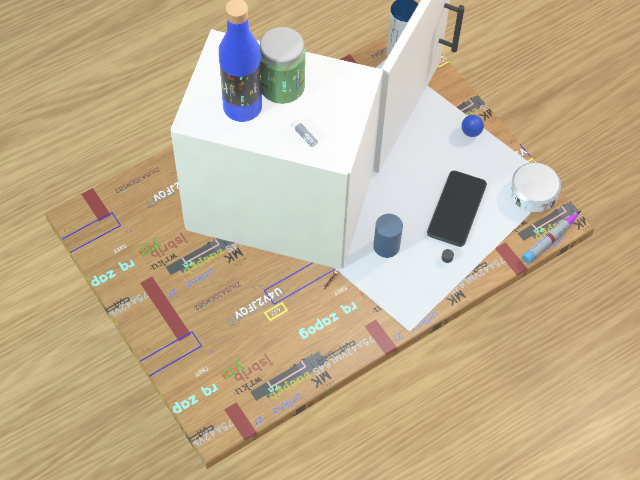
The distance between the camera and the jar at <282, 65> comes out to 1.91 m.
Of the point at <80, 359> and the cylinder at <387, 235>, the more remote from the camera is the point at <80, 359>.
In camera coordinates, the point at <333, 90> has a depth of 2.01 m.
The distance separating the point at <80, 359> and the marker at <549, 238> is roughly 1.22 m.
